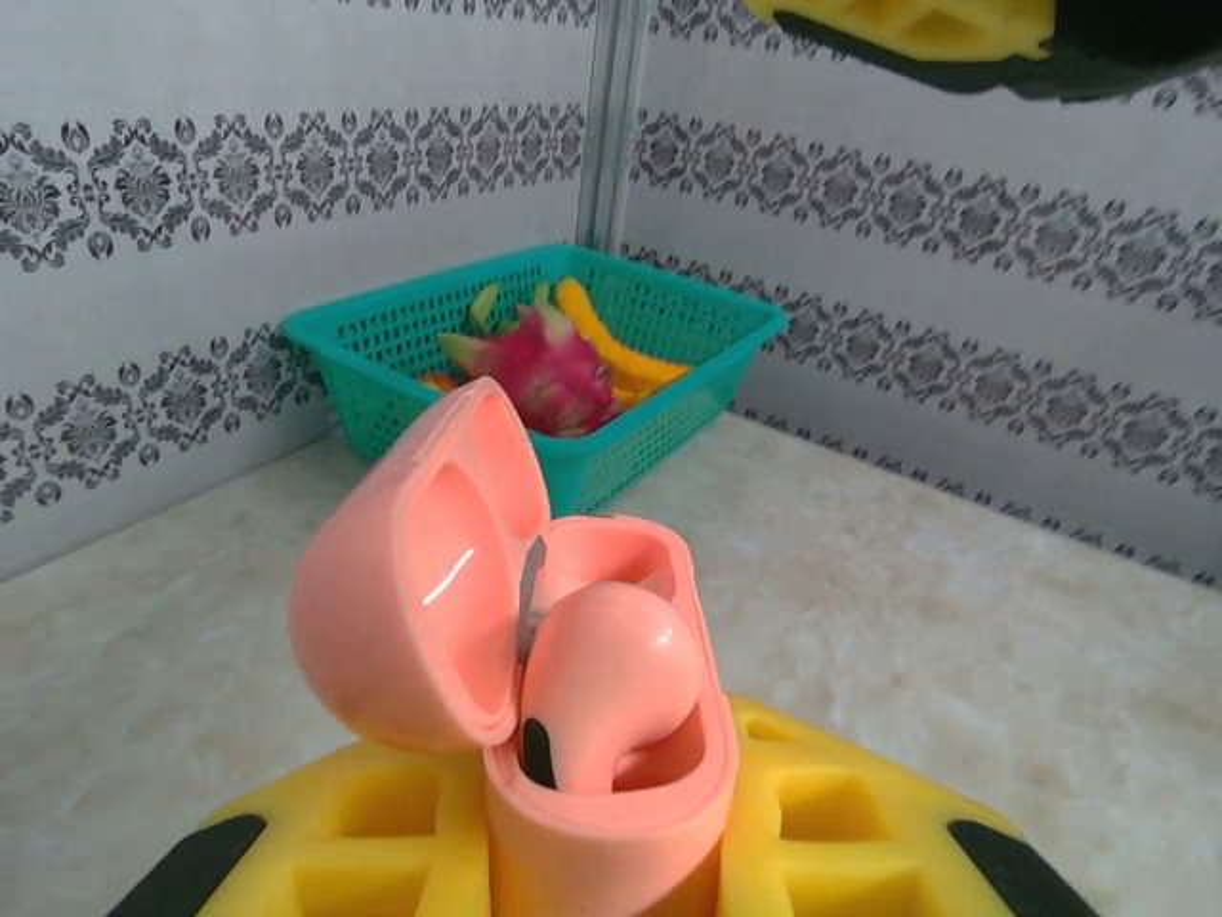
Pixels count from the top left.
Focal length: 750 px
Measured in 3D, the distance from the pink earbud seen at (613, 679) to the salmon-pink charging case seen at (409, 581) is 1.8 cm.
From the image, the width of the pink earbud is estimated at 1.4 cm.
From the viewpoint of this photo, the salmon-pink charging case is 5.5 cm away.
